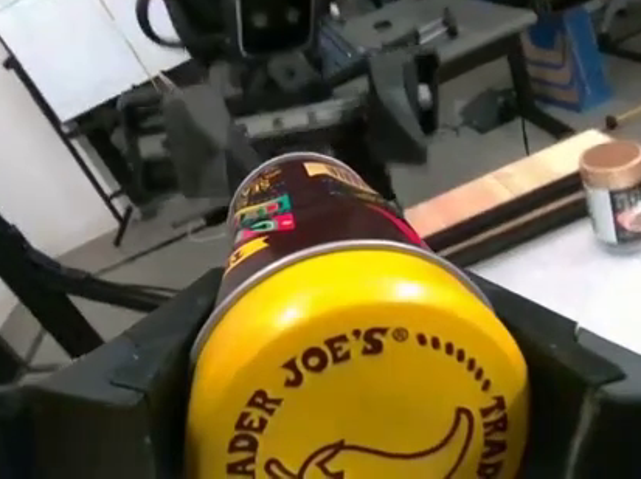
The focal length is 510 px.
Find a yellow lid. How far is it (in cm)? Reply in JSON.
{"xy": [362, 368], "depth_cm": 6.4}
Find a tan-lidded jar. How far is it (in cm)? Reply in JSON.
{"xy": [613, 161], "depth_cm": 51.2}
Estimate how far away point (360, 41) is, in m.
1.18
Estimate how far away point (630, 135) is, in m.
2.20
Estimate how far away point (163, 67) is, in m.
3.26
